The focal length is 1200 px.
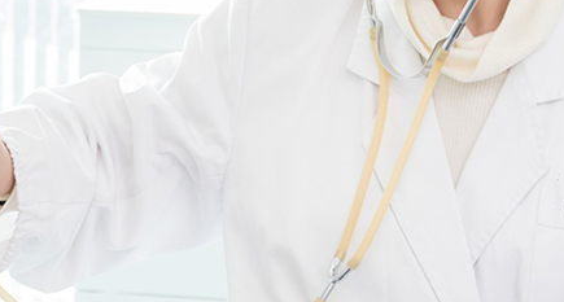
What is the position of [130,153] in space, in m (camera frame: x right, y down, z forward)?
(-0.17, 0.00, 1.32)

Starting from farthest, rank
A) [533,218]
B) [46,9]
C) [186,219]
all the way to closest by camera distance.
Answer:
[46,9] → [186,219] → [533,218]

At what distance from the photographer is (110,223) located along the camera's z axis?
1313mm

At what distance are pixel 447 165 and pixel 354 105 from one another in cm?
12

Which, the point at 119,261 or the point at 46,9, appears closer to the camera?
the point at 119,261

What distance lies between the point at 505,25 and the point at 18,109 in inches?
19.6

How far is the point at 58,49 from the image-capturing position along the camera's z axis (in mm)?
3123

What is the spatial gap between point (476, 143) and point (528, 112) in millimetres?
59

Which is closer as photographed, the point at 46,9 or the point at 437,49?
the point at 437,49

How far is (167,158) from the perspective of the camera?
1.32 meters

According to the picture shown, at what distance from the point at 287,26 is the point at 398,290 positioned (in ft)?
1.04

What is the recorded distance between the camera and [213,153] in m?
1.30

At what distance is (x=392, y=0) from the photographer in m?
1.26

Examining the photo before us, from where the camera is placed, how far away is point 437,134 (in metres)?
1.20

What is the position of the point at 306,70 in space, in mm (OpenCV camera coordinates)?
(26, -85, 1277)

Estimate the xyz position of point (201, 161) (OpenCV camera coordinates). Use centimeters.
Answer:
(-9, 1, 130)

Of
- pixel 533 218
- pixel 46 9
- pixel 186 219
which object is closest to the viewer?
pixel 533 218

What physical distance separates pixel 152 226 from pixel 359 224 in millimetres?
268

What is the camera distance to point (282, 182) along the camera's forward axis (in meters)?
1.23

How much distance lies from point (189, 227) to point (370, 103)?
0.28 metres

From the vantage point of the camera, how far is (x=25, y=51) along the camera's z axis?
3128 millimetres

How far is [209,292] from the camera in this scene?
92.2 inches
